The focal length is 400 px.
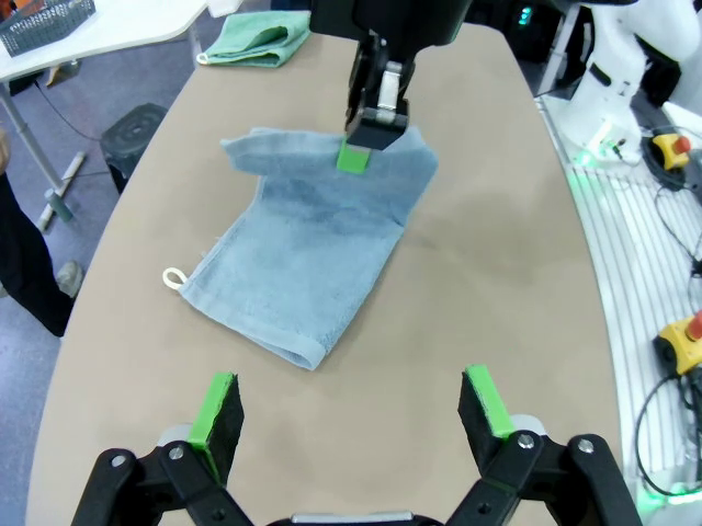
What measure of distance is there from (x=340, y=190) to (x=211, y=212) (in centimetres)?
16.5

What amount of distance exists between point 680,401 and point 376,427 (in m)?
0.526

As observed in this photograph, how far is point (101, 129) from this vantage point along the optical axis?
72.91 inches

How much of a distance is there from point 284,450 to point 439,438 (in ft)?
0.439

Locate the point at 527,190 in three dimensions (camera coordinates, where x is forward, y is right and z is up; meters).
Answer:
(0.471, 0.231, 0.104)

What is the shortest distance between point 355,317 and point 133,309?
234 millimetres

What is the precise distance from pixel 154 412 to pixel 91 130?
221.8 cm

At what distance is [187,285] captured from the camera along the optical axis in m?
0.382

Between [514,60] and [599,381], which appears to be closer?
[599,381]

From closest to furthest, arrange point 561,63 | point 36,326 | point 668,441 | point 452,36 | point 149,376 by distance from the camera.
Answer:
point 452,36
point 149,376
point 668,441
point 36,326
point 561,63

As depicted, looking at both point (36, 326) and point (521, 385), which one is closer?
point (521, 385)

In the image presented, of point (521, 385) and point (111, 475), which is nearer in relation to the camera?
point (111, 475)

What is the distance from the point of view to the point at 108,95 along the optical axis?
2.032m

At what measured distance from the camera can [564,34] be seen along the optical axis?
153.7cm

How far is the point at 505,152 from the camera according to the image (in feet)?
1.662

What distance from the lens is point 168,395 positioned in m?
0.332

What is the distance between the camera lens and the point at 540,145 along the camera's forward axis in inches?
20.43

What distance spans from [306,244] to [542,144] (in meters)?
0.383

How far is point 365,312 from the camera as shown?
382 mm

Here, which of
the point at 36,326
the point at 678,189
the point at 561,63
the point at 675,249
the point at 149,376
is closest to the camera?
the point at 149,376

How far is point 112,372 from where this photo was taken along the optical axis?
34.0 cm

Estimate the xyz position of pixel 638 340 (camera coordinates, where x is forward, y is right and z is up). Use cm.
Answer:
(50.7, 46.3, -11.1)

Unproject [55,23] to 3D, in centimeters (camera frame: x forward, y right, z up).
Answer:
(73.9, -83.5, 70.5)
